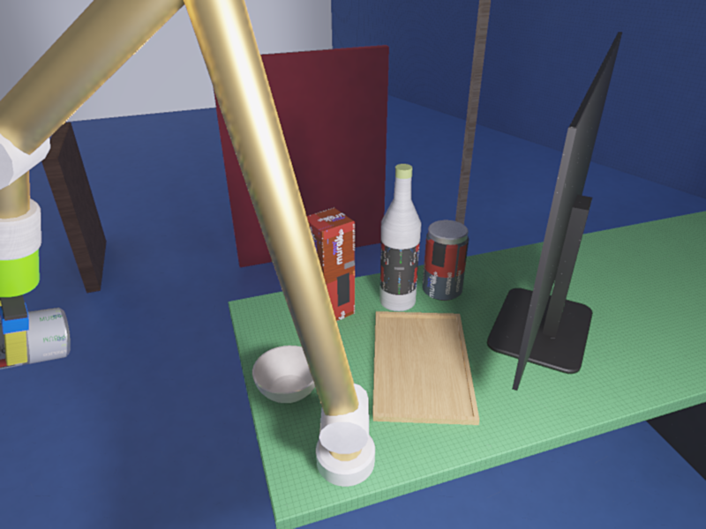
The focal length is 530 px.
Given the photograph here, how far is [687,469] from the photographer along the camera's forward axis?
1727mm

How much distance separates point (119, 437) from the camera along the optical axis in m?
1.85

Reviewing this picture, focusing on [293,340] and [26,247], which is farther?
[293,340]

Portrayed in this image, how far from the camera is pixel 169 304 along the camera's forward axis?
248.9 cm

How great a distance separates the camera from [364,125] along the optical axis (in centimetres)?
255.3

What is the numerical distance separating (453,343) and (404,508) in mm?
848

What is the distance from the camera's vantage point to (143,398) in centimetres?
199.8

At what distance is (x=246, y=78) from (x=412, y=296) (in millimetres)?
700

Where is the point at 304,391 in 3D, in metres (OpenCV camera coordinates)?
(-0.077, 0.205, 0.860)

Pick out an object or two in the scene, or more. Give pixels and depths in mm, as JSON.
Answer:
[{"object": "tray", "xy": [422, 369], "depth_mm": 954}, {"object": "bottle", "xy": [400, 246], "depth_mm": 1019}, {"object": "box", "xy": [335, 257], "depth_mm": 995}, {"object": "jar", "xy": [445, 259], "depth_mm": 1070}]

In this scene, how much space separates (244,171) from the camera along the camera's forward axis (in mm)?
528

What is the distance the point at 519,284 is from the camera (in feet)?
3.87

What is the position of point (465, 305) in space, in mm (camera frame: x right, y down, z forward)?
(235, 86, 1117)

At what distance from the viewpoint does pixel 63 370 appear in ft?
6.98

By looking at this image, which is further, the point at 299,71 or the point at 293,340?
the point at 299,71

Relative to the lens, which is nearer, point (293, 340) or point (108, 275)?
point (293, 340)

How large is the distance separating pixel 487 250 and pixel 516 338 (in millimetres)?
1916

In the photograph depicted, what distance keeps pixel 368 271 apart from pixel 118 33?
2.29 meters
